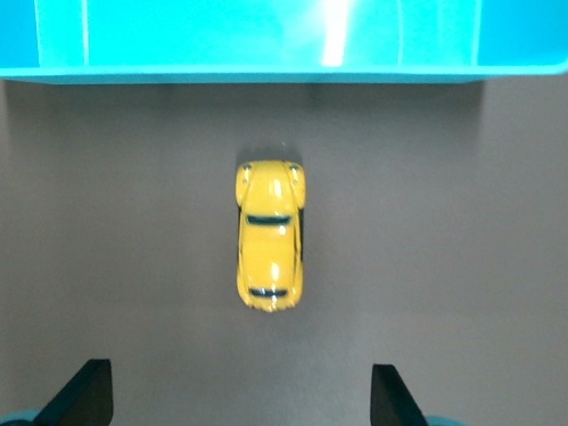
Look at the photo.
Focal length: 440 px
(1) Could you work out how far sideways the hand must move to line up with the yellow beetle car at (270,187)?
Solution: I need to move sideways to line up with the yellow beetle car, and the move is 1.0 cm right.
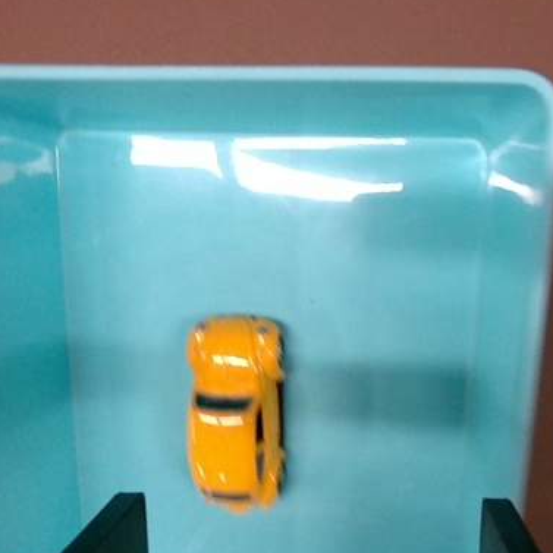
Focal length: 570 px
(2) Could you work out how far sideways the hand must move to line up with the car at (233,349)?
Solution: I need to move sideways to line up with the car, and the move is 4.7 cm left.
